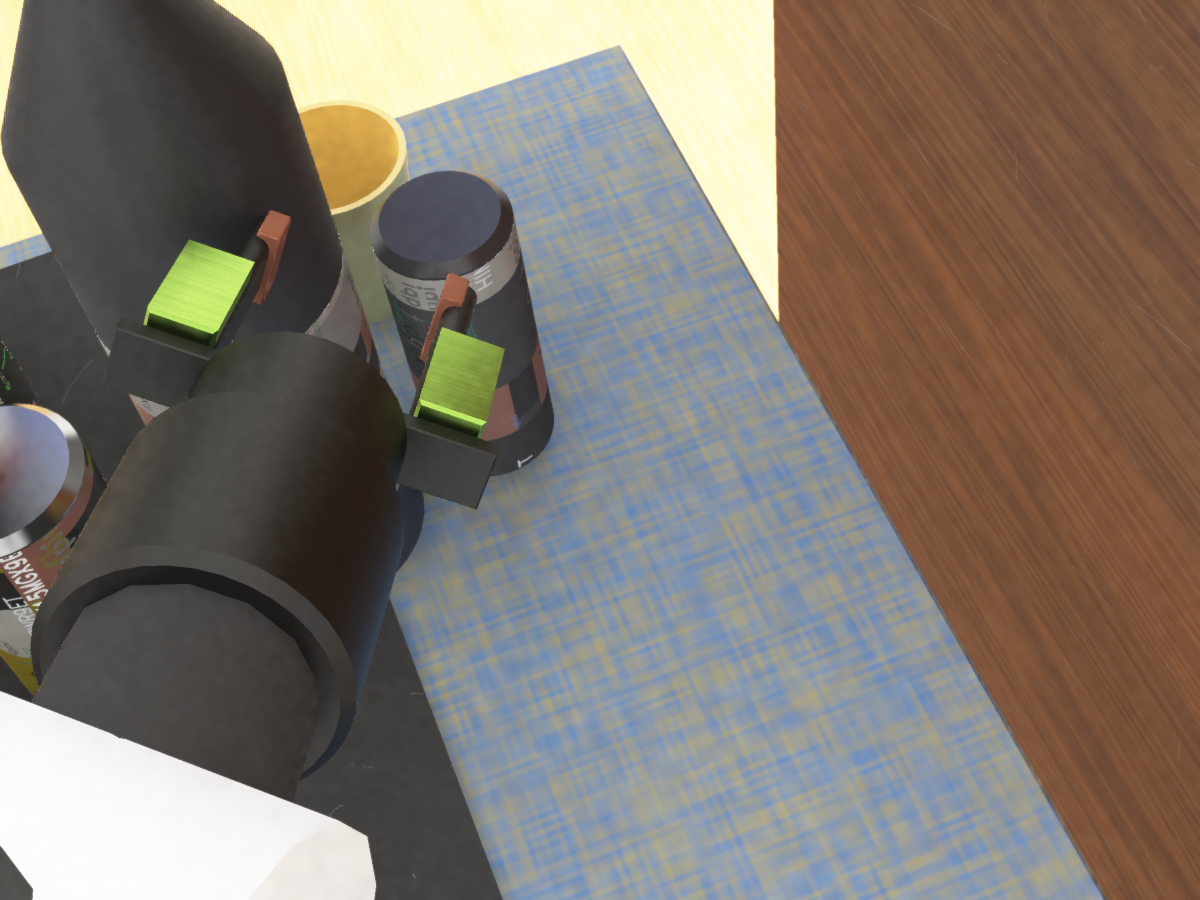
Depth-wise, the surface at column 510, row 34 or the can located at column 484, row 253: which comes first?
the can located at column 484, row 253

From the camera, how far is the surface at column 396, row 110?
1760 mm

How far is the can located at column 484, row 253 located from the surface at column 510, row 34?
1257 mm

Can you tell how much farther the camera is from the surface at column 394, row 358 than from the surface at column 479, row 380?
284 mm

